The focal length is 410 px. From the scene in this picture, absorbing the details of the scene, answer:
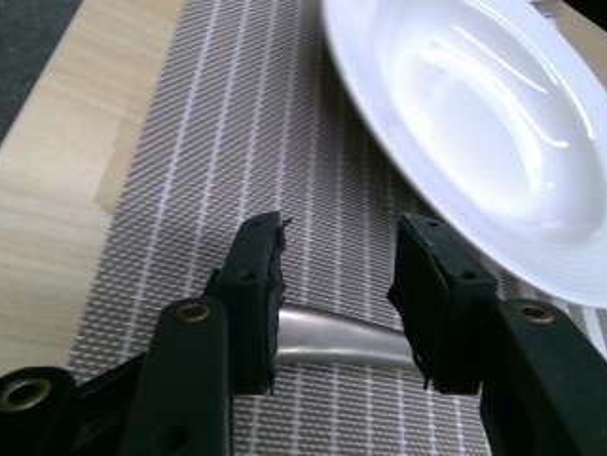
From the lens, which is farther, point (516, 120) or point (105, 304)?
point (516, 120)

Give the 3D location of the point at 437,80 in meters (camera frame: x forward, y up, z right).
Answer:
(0.229, 0.082, 0.075)

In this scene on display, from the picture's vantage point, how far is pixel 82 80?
0.442ft

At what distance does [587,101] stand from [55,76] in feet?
0.906

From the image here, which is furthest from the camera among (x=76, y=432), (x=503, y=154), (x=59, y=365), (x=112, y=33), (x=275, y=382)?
(x=503, y=154)

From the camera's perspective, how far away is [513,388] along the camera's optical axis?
6.3cm

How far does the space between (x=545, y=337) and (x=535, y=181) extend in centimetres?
19.2

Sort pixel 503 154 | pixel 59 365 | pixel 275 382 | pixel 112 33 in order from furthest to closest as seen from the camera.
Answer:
pixel 503 154 > pixel 112 33 > pixel 275 382 > pixel 59 365

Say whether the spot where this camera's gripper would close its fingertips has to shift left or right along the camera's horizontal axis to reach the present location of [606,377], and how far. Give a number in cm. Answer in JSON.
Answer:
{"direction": "right", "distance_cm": 3.1}

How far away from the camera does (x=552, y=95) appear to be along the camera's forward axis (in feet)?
0.811

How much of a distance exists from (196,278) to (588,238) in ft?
0.582

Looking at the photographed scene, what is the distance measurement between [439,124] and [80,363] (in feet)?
0.618

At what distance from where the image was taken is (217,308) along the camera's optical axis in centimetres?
7.0

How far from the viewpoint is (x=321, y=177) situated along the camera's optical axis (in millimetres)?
164

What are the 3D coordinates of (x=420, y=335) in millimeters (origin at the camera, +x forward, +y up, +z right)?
(85, -22, 24)

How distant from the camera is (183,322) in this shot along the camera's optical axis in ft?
0.221

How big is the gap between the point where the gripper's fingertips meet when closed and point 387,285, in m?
0.050

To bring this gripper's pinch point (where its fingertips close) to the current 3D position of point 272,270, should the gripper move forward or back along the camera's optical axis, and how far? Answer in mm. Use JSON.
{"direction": "back", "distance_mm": 32}

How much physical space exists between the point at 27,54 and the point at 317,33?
2.863ft

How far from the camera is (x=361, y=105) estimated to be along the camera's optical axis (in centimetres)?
13.6

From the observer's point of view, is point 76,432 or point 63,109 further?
point 63,109

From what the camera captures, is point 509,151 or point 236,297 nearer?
point 236,297

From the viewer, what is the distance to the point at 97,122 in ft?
0.429

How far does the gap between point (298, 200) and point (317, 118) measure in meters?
0.044

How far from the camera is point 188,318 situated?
6.8 centimetres

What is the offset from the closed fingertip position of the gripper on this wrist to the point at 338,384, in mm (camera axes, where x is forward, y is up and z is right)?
(17, -42, 1)

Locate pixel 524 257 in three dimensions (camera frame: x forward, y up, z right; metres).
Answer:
(0.150, -0.011, 0.081)
